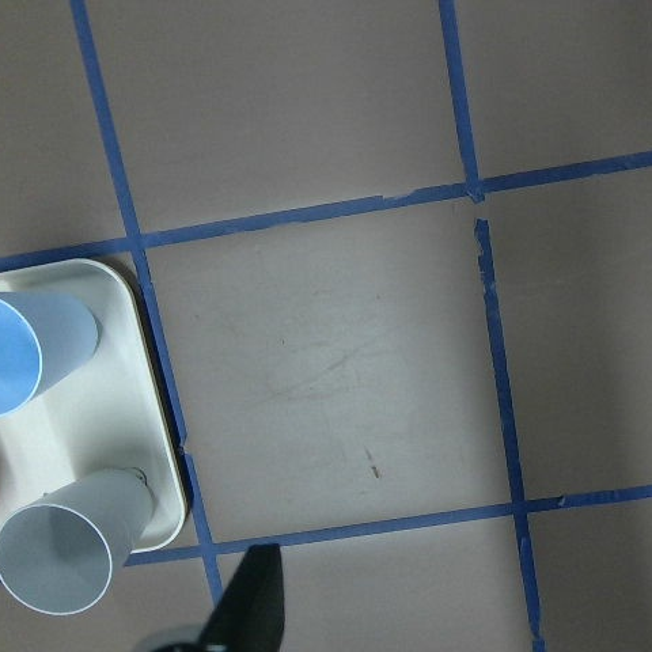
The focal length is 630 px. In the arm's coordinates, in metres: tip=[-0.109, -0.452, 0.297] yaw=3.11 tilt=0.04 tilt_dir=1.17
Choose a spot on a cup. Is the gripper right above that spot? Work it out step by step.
Cup: pixel (63, 544)
Going straight down, the gripper lands at: (448, 348)
Gap right in the image ≈ -0.274 m
Gap up in the image ≈ -0.131 m
Image right, in the arm's axes = (cos(yaw), sin(yaw)) = (cos(3.11), sin(3.11)) = (-1.000, 0.032)
Image up, in the arm's axes = (-sin(yaw), cos(yaw)) = (-0.032, -1.000)
Move = gap right × image right + gap up × image up = -0.274 × (-1.000, 0.032) + (-0.131) × (-0.032, -1.000) = (0.278, 0.122) m
New position = tip + move = (-0.109, -0.452) + (0.278, 0.122) = (0.169, -0.330) m
Distance to move = √(0.278² + 0.122²) = 0.304 m
Lined up (within 0.02 m)? 0.304 ≥ 0.02, so no
